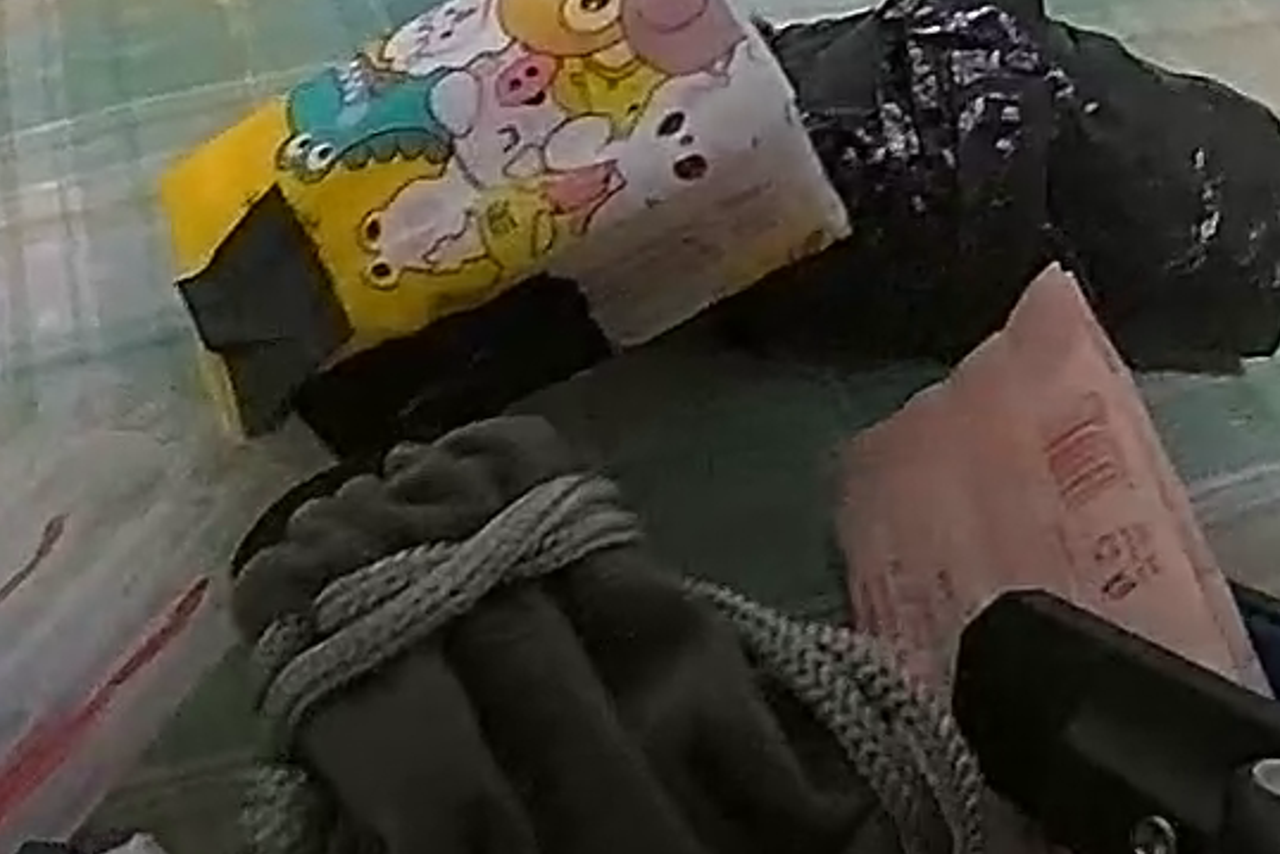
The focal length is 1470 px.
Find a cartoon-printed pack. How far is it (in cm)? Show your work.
Position in the image: (586, 115)
Edge pixels: (305, 306), (768, 46)
Size in pixels = sqrt((768 - 305)^2 + (306 - 46)^2) = 531 px
Actual size: about 5.9 cm
Distance from the camera = focal length * actual size / size in pixels = 1470 * 5.9 / 531 = 16.3 cm
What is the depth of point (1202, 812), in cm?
9.2
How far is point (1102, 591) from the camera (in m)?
0.13
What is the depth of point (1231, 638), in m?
0.12
